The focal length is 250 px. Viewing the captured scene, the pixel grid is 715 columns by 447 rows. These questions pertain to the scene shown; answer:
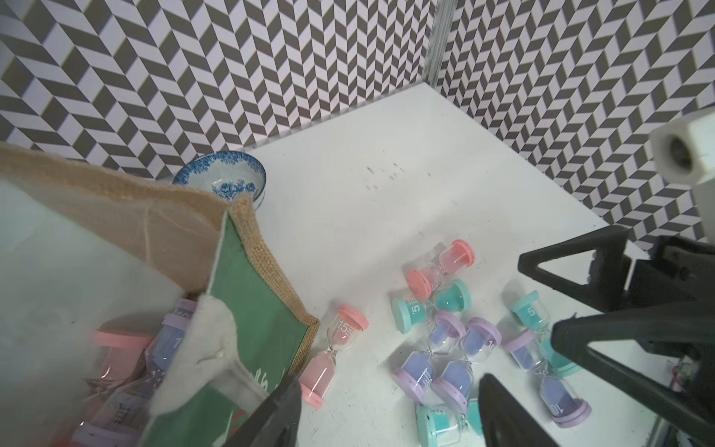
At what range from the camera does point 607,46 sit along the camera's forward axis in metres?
0.43

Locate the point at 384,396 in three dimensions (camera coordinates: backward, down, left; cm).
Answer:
(-30.0, 18.3, -1.5)

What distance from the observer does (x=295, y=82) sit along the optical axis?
0.48m

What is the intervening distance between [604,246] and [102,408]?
457 mm

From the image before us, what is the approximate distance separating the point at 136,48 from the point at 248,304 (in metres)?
0.39

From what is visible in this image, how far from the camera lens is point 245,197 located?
0.423 ft

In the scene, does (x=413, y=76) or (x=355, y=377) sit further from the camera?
(x=413, y=76)

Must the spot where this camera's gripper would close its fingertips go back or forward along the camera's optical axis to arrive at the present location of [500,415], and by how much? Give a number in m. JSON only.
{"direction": "back", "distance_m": 0.023}

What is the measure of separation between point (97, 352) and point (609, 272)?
0.44 m

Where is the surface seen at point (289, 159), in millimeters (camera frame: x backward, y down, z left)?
(-478, -132, 155)

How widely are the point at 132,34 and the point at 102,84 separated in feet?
0.25

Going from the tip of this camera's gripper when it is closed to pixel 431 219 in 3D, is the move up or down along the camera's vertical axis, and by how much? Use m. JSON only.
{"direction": "up", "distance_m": 0.074}

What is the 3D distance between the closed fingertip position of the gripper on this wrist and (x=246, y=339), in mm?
107

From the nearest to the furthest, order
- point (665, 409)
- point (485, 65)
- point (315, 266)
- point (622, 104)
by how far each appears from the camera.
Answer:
point (665, 409)
point (315, 266)
point (622, 104)
point (485, 65)

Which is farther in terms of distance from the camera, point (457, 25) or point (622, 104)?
point (457, 25)

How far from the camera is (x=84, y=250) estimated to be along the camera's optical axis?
19.8 centimetres

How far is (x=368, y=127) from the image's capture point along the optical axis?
551 millimetres

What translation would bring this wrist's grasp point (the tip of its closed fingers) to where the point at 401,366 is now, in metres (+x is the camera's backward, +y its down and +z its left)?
(-0.222, 0.107, -0.037)

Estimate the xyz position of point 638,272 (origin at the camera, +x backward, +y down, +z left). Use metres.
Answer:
(-0.189, 0.027, -0.202)

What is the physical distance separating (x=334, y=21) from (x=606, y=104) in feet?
1.72

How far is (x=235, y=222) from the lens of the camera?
0.405 feet

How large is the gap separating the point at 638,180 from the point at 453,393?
1.771 feet

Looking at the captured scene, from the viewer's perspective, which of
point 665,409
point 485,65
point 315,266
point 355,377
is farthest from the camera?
point 485,65

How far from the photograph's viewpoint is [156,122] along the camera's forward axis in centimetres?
39.3

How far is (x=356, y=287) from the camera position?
1.192 feet

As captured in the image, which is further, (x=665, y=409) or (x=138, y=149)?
(x=138, y=149)

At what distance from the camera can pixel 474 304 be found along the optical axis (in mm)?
370
